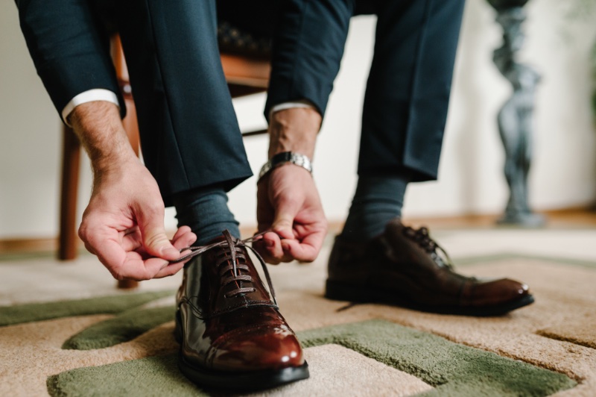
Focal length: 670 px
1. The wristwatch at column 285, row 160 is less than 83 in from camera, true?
Yes.
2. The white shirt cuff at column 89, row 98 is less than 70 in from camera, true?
Yes.
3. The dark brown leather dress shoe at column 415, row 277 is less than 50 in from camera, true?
Yes.
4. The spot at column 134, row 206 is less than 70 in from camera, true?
Yes.
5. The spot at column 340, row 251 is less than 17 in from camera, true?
No.
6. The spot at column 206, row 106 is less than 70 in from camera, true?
Yes.
